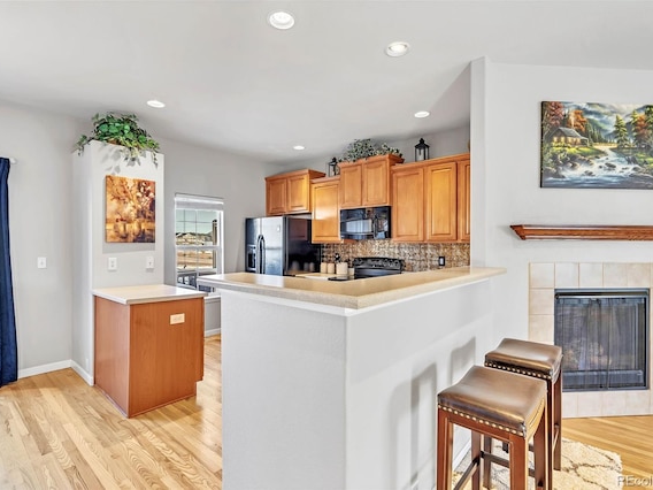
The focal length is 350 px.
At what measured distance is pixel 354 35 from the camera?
2.17 metres

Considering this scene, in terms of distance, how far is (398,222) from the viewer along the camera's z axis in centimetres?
415

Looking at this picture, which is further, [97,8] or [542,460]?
[97,8]

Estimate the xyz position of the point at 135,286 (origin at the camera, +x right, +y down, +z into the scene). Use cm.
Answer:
(-186, 41, 338)

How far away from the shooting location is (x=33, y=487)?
186 centimetres

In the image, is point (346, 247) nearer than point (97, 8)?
No

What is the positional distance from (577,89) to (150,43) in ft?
10.00

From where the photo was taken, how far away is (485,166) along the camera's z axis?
254 centimetres

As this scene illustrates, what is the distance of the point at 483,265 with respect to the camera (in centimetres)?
254

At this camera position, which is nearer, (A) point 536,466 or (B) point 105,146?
(A) point 536,466

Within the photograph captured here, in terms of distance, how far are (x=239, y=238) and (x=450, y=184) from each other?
3066mm

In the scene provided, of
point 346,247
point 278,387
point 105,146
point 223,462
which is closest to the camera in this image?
point 278,387

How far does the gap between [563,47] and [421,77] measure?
0.93 meters

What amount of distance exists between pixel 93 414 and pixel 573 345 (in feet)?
12.1

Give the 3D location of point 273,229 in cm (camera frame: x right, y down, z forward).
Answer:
(-74, -21, 484)

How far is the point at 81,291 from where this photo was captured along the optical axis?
3410 millimetres

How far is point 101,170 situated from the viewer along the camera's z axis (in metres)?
3.23

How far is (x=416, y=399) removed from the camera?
168cm

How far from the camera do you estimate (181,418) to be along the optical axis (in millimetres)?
2613

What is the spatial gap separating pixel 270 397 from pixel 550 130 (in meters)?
2.67

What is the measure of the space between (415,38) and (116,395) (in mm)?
3398

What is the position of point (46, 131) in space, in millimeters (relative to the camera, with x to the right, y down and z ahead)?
(-2759, -1114, 3421)

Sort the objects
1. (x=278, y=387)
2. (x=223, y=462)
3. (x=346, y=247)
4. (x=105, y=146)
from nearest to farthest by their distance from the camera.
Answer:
1. (x=278, y=387)
2. (x=223, y=462)
3. (x=105, y=146)
4. (x=346, y=247)
